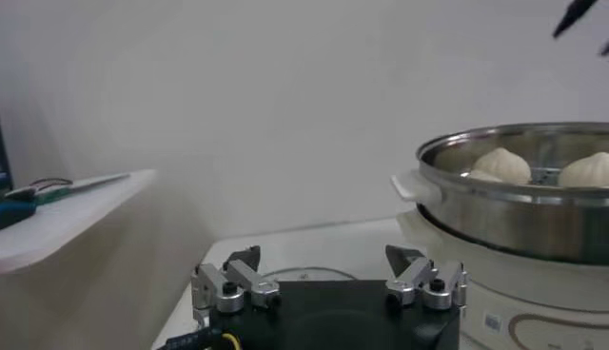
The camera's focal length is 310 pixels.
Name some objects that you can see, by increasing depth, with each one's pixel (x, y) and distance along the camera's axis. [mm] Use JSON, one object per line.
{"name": "stainless steel steamer", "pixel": [543, 220], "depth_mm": 279}
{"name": "white electric cooker", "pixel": [515, 302], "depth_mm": 325}
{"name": "white steamed bun", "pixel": [593, 170], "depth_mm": 374}
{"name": "white steamed bun", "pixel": [500, 164], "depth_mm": 451}
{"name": "teal tool", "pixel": [53, 193], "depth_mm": 528}

